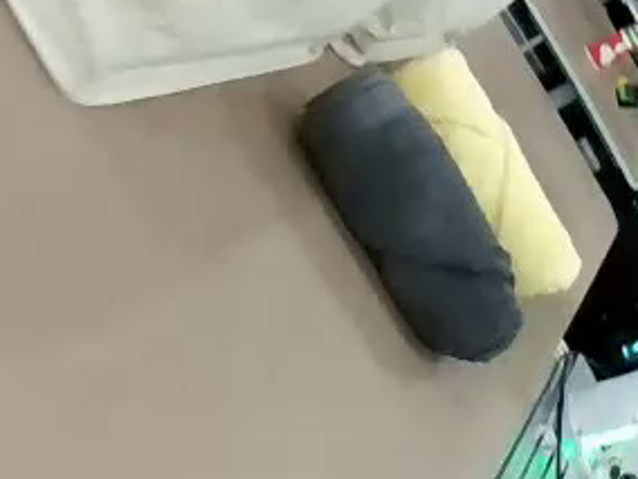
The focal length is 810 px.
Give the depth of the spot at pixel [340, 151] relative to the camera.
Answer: 21 in.
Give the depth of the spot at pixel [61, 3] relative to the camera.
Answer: 15 in.
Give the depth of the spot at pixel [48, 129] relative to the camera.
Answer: 15 in.
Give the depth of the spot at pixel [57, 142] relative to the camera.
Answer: 15 in.
